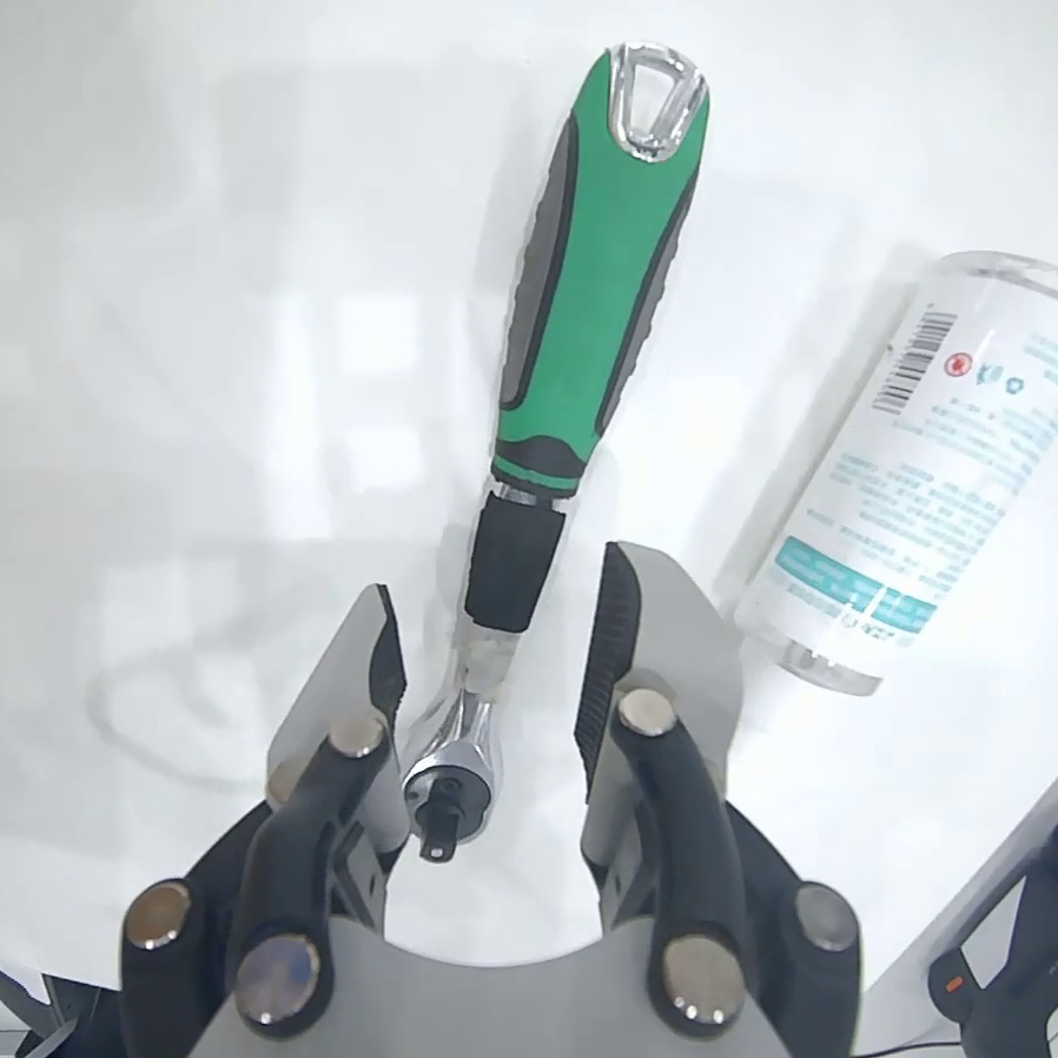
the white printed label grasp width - 0.039 m
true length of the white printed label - 0.099 m
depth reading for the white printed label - 0.115 m
